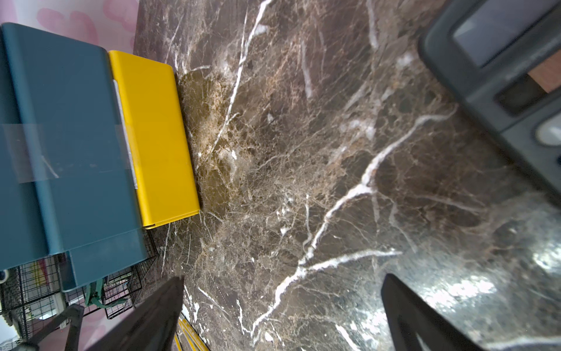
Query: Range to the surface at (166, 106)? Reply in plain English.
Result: Looking through the camera, the surface at (166, 106) is about 27.1 centimetres away.
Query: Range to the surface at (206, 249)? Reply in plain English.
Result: Looking through the camera, the surface at (206, 249) is about 30.5 centimetres away.
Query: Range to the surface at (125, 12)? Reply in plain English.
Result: Looking through the camera, the surface at (125, 12) is about 37.1 centimetres away.
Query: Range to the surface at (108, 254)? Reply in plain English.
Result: Looking through the camera, the surface at (108, 254) is about 19.3 centimetres away.
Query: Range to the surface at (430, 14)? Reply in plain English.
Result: Looking through the camera, the surface at (430, 14) is about 11.0 centimetres away.
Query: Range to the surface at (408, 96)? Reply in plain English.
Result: Looking through the camera, the surface at (408, 96) is about 12.2 centimetres away.
